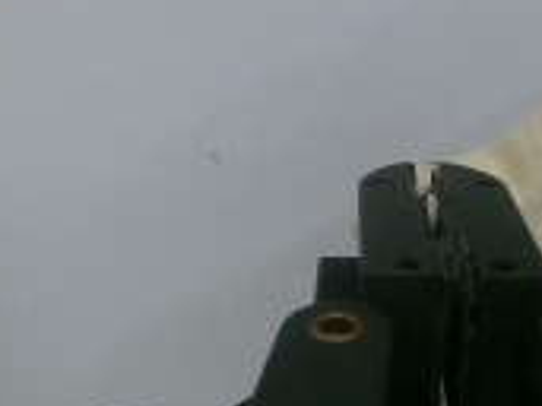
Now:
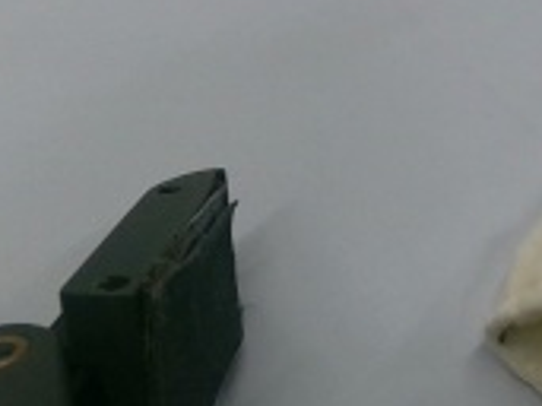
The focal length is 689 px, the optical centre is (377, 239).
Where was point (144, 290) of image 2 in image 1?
on the gripper
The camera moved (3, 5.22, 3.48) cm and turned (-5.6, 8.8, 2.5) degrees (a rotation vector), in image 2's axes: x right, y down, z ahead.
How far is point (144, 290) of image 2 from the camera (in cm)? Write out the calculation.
Same point in image 1: it moves with the camera, so can't triangulate
Estimated depth ≈ 7.0 cm
